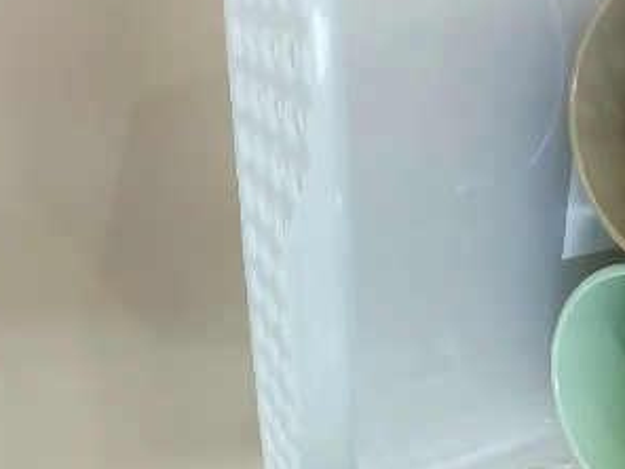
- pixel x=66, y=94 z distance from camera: 21.8 cm
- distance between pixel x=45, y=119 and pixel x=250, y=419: 12.8 cm
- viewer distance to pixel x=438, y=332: 23.5 cm
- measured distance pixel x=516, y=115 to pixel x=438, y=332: 7.1 cm
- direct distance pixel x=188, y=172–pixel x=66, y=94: 4.5 cm
